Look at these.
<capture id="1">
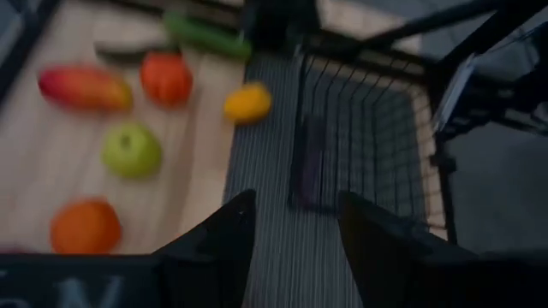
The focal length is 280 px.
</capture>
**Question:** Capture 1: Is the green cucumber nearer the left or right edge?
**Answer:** left

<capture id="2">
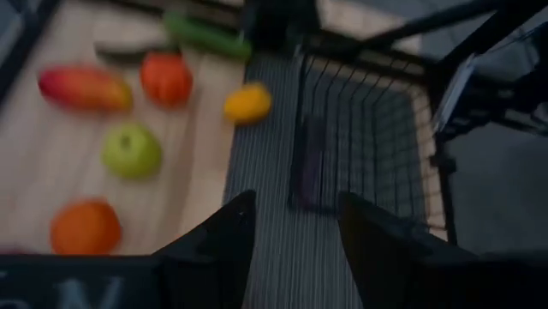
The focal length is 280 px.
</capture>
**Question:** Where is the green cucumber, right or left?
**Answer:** left

